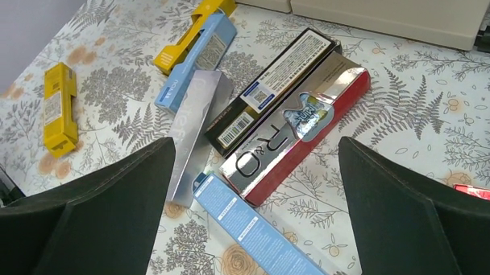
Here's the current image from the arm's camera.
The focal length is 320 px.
Question: Please report the distance between the lens and the long silver-grey toothpaste carton at (208, 92). Give it in centimeters. Number only.
Answer: 39.7

Question: Measure the sideways offset of the long silver-grey toothpaste carton at (208, 92) from the jaws. Give it in centimeters. Number only. Count right as positive.
Answer: -6.2

Question: If the gripper moves 20 cm in the direction it points, is it still short of the fern-printed table cover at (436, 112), or not? Write 1 for yes and 0 for no.
Answer: 0

Question: Does the fern-printed table cover appear on the left or right relative to the tool tip?
Answer: right

Question: depth from camera for the red-and-silver foil carton at (294, 129)
Give it in centimeters. Number only.
Answer: 33.0

Question: I need to line up with the red-and-silver foil carton at (294, 129). How far sideways (centimeters)? Number only. Count right as positive.
Answer: +3.9

